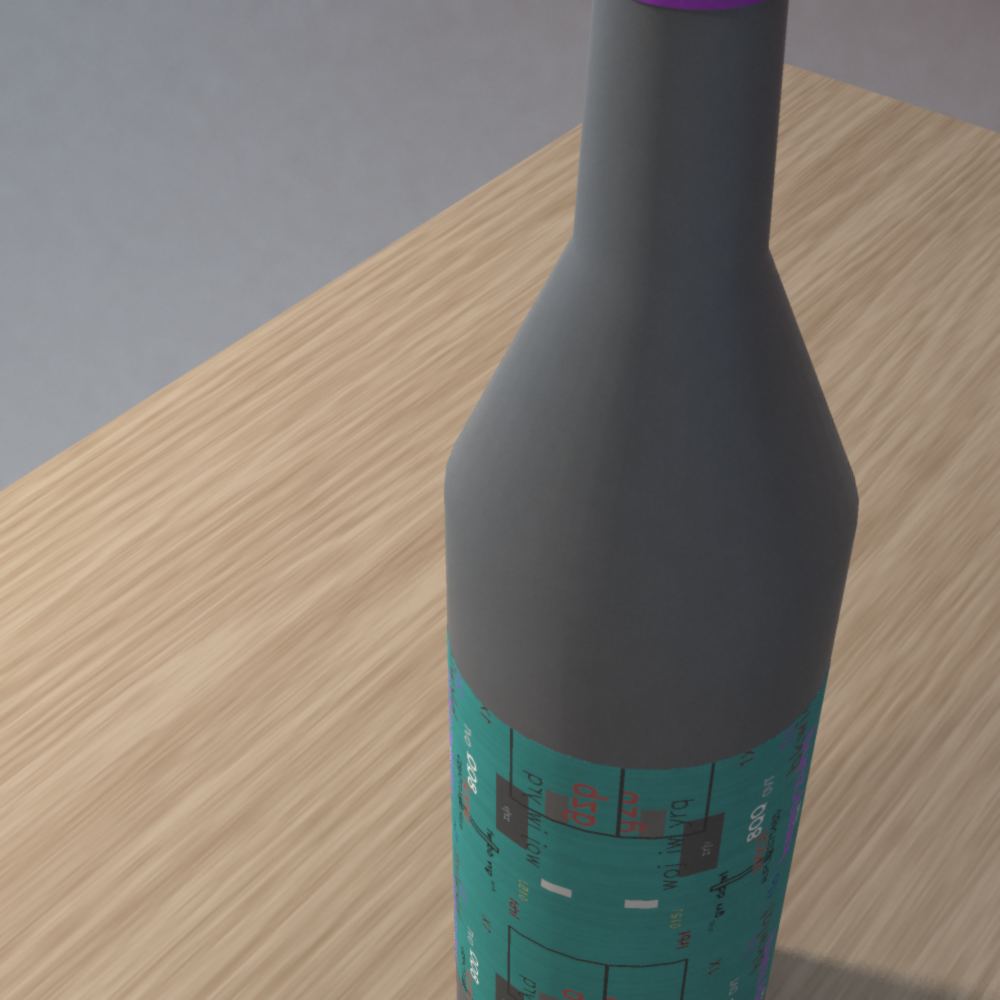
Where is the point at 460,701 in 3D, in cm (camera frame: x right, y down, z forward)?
(-0.8, 3.9, 31.8)

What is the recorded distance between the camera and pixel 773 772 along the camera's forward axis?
310mm

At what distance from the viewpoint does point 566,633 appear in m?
0.28

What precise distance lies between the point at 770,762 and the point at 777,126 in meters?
0.12

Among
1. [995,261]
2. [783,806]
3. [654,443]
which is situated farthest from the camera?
[995,261]

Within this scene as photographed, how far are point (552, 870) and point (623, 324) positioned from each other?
0.12 meters

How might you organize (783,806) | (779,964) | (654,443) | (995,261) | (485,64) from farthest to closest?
(485,64)
(995,261)
(779,964)
(783,806)
(654,443)

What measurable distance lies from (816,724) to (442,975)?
16.0 centimetres

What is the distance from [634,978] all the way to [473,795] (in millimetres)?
53

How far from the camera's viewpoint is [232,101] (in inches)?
110.67

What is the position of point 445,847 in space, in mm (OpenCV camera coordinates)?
(-16, 99, 467)

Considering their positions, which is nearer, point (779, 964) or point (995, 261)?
point (779, 964)

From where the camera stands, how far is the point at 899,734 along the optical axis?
499 mm

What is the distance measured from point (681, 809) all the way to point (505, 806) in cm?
3.6

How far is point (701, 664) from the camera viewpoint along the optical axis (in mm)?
279

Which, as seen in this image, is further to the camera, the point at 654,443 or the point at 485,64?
the point at 485,64

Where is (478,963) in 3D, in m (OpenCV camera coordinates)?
(-0.005, 0.104, 0.366)

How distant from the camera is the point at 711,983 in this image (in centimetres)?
34.8

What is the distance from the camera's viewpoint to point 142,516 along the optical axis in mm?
575

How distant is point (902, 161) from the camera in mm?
767

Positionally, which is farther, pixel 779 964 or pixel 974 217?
pixel 974 217

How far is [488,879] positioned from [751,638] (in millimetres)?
95

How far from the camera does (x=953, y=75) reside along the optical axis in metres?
2.90
